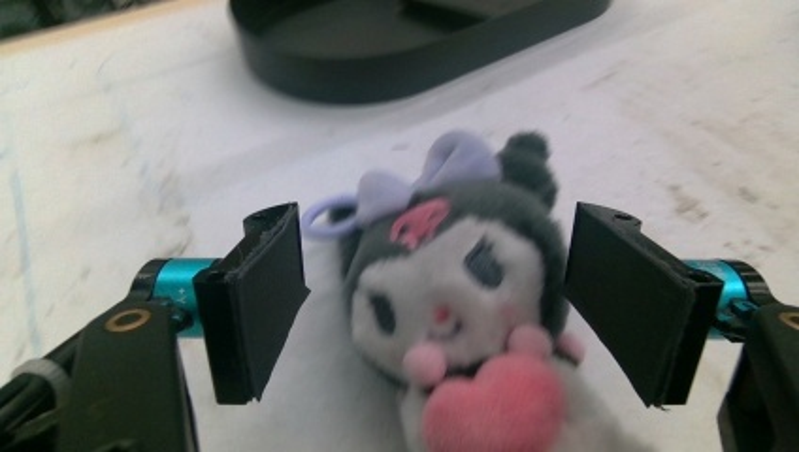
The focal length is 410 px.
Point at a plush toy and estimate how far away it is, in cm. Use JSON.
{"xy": [453, 253], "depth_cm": 9.0}
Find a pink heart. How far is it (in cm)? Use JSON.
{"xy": [492, 413], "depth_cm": 9.3}
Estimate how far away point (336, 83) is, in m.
0.219
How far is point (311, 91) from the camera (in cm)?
22.5
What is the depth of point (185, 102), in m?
0.237
